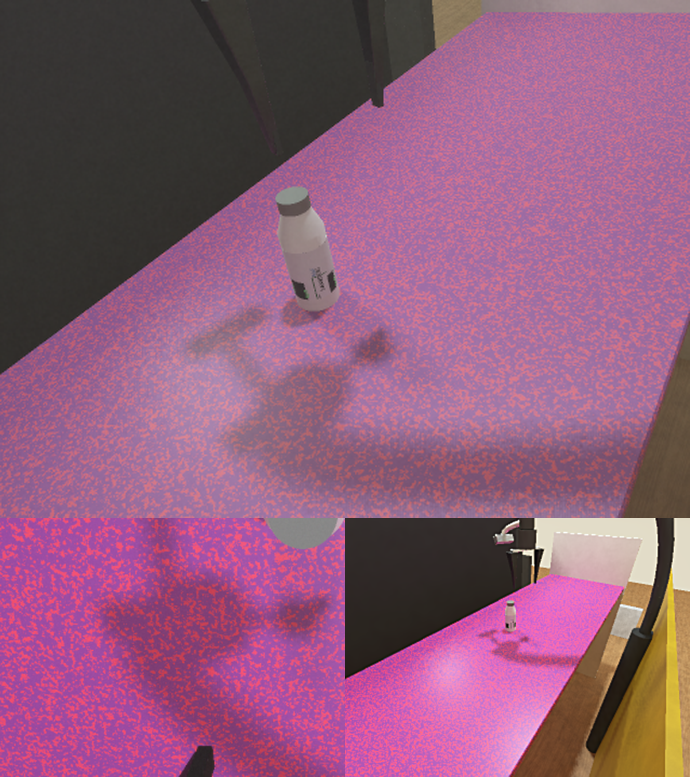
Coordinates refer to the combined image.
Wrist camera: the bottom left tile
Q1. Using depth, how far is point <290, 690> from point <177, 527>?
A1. 15.2 centimetres

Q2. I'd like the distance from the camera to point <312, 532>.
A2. 18.7 centimetres

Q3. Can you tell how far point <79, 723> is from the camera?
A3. 43.0 centimetres

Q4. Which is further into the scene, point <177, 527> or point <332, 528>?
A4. point <177, 527>

